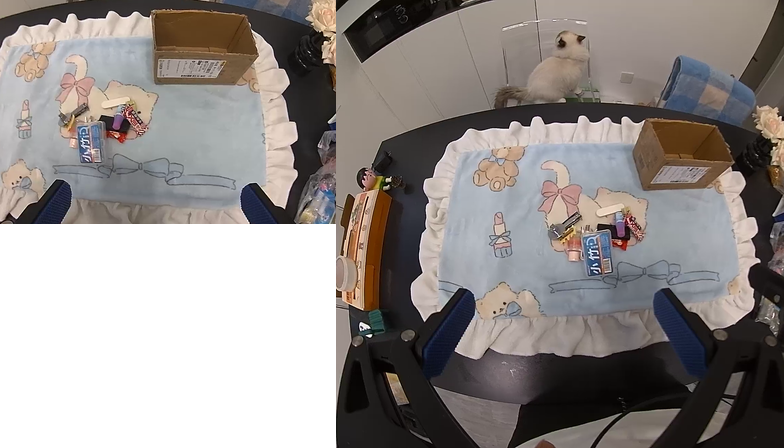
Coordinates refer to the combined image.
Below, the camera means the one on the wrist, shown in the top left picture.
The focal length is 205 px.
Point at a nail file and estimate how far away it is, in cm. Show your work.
Pixel: (116, 103)
Edge pixels: (101, 105), (130, 99)
Span in pixels = √((130 − 101)² + (105 − 99)²) = 30 px
Actual span ≈ 6.6 cm
Distance from the camera = focal length × actual span / span in pixels = 205 × 6.6 / 30 = 45.1 cm
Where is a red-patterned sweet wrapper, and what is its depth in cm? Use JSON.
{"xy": [134, 119], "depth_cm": 41.6}
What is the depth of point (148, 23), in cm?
50.3
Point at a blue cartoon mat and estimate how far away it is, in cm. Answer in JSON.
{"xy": [204, 140], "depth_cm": 42.4}
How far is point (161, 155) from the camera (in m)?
0.416
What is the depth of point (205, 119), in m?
0.435
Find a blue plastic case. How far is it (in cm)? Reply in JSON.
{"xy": [91, 144], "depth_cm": 38.3}
